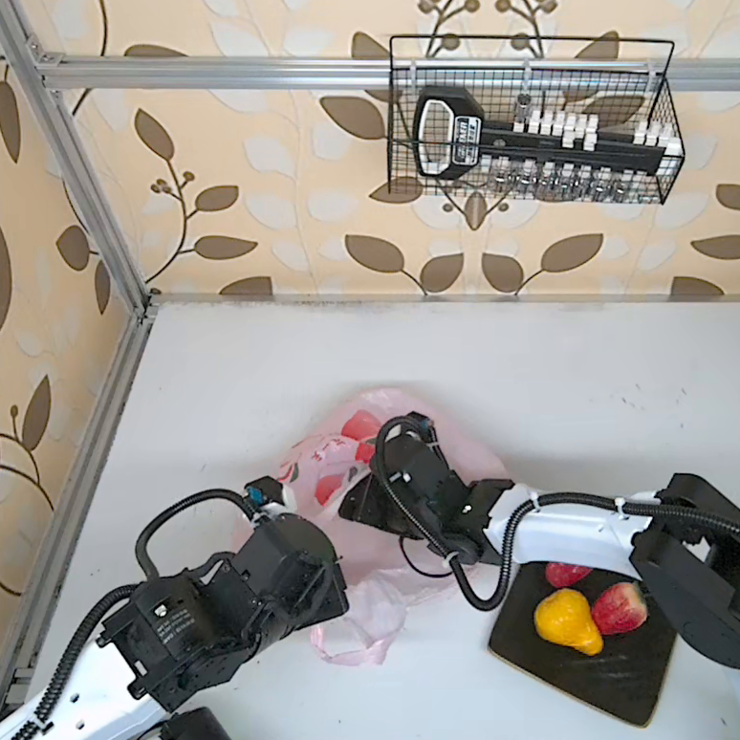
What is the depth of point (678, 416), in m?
1.092
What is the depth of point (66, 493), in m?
1.051
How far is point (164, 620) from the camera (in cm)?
50.5
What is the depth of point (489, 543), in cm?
67.6
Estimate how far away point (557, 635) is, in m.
0.812
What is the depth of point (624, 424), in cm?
108.6
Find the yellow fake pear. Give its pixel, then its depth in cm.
(562, 617), 81.4 cm
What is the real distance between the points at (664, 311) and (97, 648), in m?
1.030
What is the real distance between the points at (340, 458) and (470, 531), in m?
0.237
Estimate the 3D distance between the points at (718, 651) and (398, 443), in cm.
36.0
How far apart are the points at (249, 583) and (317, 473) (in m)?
0.295
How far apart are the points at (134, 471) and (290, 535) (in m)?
0.571
